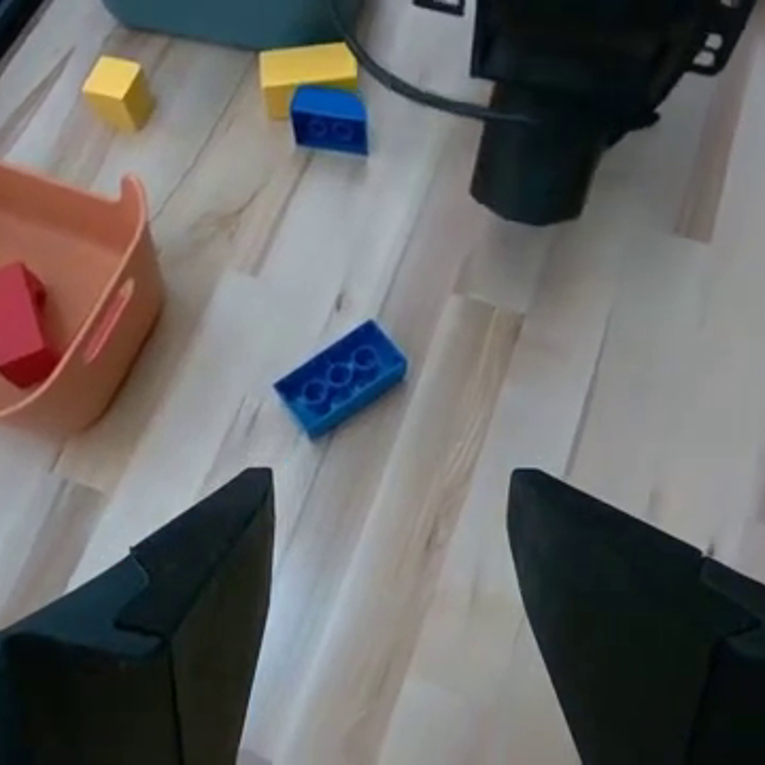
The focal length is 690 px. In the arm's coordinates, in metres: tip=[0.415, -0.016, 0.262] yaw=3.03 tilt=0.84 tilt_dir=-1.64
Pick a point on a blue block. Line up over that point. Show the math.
Blue block: pixel (341, 381)
Spot straight below the gripper: (380, 674)
Offset right in the picture: about -0.016 m
Offset up in the picture: about 0.144 m
Picture right, in the arm's axes = (cos(yaw), sin(yaw)) = (cos(3.03), sin(3.03)) = (-0.994, 0.111)
Picture up, in the arm's axes = (-sin(yaw), cos(yaw)) = (-0.111, -0.994)
Move = offset right * picture right + offset up * picture up = -0.016 * (-0.994, 0.111) + 0.144 * (-0.111, -0.994) = (0.000, -0.145) m
New position = tip + move = (0.415, -0.016) + (0.000, -0.145) = (0.415, -0.161) m
Distance to move = sqrt(0.000^2 + (-0.145)^2) = 0.145 m
Already lined up (within 0.02 m)? 0.145 >= 0.02, so no
